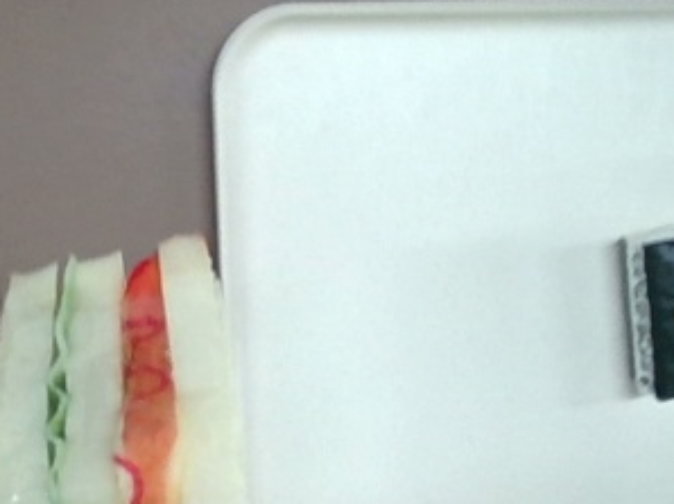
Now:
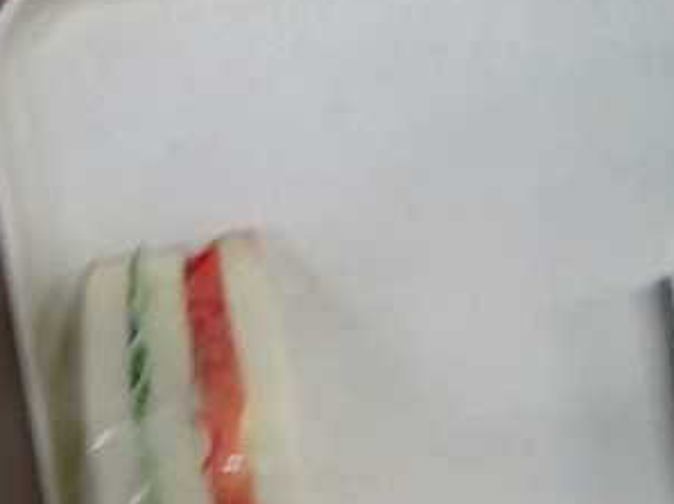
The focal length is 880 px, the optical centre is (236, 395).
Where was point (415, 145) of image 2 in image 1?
[473, 140]
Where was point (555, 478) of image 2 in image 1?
[543, 363]
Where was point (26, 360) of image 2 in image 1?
[219, 256]
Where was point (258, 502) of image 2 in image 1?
moved
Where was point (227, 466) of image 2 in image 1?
moved
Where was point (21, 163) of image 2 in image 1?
[229, 131]
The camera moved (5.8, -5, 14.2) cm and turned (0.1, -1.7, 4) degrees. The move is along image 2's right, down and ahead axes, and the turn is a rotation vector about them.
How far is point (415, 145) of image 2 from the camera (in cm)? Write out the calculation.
Match in image 1: (473, 140)
Lens distortion: small
Corrected for the turn = (473, 140) rotated by (-0.1, 1.7, -4) degrees = (483, 123)
Disparity in x = 483 - 415 = 68 px
Pixels from centre = 483 - 236 = 247 px
Depth = (focal length * move right - pixels from centre * move ahead) / disparity = (880 * 5.8 - 247 * 14.2) / 68 = (5104 - 3507.4) / 68 = 1596.6 / 68 = 23.5 cm
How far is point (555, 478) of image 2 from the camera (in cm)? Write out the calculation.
Match in image 1: (543, 363)
Lens distortion: small
Corrected for the turn = (543, 363) rotated by (-0.1, 1.7, -4) degrees = (570, 342)
Disparity in y = 342 - 478 = -136 px
Pixels from centre = 342 - 395 = -53 px
Depth = (focal length * move down - pixels from centre * move ahead) / disparity = (880 * (-5) - (-53) * 14.2) / (-136) = (-4400 - (-752.6)) / (-136) = -3647.4 / (-136) = 26.8 cm
